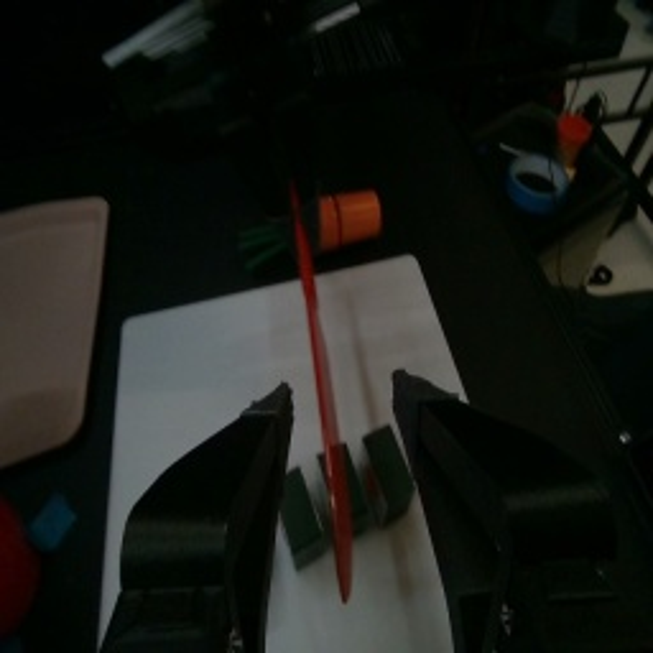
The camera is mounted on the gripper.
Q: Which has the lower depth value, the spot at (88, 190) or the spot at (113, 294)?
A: spot at (113, 294)
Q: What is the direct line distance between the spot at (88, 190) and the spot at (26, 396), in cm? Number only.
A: 18.2
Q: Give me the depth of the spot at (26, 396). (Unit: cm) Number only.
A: 29.7
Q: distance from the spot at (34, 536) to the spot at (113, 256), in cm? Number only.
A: 18.8
